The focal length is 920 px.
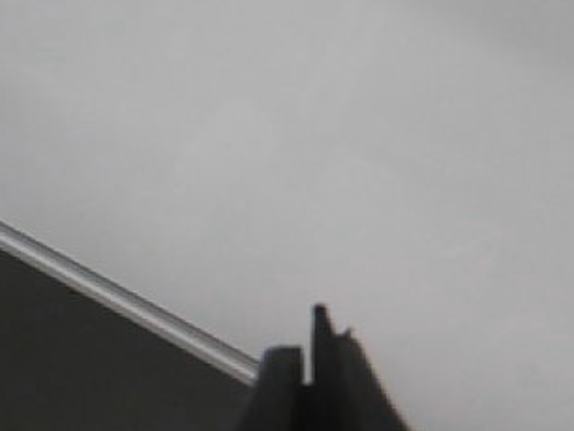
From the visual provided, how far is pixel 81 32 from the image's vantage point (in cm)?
44.6

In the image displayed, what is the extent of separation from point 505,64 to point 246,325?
202 millimetres

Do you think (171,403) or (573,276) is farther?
(171,403)

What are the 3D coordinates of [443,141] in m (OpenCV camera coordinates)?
(0.066, -0.031, 0.389)

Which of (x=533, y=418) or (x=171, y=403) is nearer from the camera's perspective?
(x=533, y=418)

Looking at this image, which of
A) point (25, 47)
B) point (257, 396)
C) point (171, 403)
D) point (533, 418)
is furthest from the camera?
point (171, 403)

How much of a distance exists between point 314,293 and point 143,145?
0.113 m

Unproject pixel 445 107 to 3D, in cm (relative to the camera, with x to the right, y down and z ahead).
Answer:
(6.6, -4.5, 38.2)

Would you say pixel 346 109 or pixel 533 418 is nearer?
pixel 346 109

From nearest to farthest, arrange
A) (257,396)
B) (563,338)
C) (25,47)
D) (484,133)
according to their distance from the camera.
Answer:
(257,396), (484,133), (563,338), (25,47)

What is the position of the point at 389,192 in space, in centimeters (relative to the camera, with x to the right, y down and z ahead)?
(4.6, -1.1, 41.3)

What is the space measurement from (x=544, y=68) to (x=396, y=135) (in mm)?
71

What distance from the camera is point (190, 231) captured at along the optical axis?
474 millimetres

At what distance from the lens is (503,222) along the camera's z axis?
39.5 cm

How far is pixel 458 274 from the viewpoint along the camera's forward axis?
0.417 meters

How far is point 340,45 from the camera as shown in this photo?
1.280 feet

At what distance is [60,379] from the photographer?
1.200m

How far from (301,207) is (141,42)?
0.109m

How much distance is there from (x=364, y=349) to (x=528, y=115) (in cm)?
15.2

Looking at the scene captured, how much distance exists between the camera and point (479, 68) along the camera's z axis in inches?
14.48

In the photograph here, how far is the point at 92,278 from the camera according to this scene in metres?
0.515

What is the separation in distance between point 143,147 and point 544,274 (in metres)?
0.203

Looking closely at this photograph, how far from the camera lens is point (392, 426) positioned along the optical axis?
0.091m
